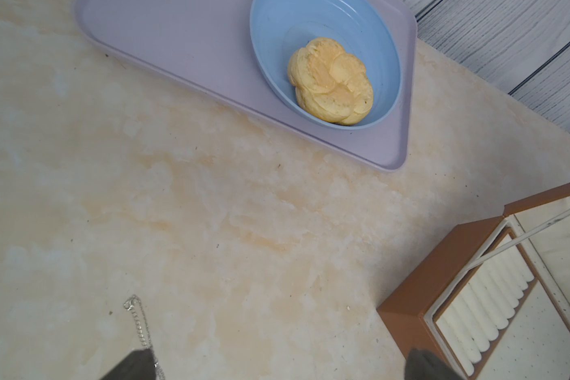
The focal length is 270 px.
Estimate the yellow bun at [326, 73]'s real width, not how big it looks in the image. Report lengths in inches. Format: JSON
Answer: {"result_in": 3.9}
